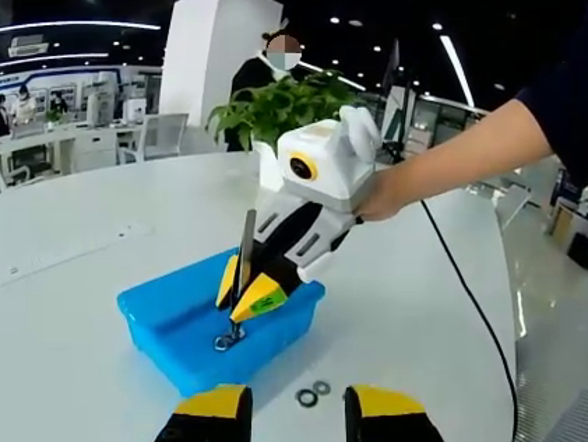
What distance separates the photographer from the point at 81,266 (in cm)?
33.4

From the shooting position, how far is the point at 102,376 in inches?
7.42

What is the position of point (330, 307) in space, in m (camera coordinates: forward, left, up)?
(0.344, -0.044, -0.103)

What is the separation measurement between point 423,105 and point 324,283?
6.11 meters

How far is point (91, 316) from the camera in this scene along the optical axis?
0.830 feet

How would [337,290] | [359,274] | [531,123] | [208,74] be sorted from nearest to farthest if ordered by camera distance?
[531,123] → [337,290] → [359,274] → [208,74]

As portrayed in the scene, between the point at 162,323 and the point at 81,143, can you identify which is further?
the point at 81,143

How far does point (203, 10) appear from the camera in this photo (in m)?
2.70

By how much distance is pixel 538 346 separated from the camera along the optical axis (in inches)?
10.49

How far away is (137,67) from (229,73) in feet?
10.15

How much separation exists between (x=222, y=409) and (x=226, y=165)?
1.03 metres

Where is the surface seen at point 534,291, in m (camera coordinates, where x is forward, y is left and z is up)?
(2.248, -2.494, -0.644)

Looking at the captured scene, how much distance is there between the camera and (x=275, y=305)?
232 mm

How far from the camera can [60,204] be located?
530 millimetres

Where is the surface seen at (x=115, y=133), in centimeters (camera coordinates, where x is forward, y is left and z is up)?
(220.6, 157.4, 81.9)

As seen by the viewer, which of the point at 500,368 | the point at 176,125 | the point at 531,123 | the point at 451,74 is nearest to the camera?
the point at 531,123

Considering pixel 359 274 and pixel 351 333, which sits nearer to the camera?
pixel 351 333

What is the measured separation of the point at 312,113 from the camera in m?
0.62

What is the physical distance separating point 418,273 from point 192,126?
3.16 metres

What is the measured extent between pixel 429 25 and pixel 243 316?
444.1cm

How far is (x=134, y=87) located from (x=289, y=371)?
618.2 centimetres

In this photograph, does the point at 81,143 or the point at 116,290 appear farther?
the point at 81,143

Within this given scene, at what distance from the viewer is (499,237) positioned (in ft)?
2.55
